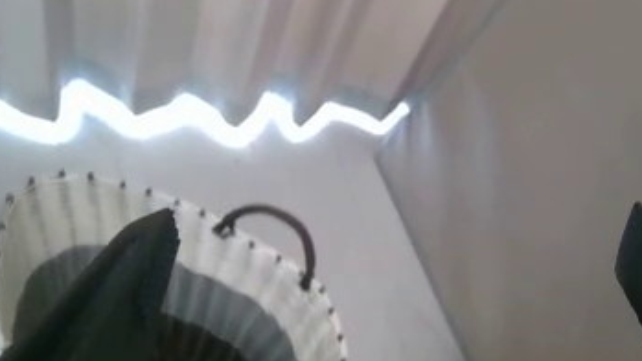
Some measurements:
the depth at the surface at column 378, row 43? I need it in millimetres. 1530mm
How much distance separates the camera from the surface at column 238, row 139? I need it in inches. 58.7in
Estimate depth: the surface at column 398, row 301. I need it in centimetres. 135.6cm
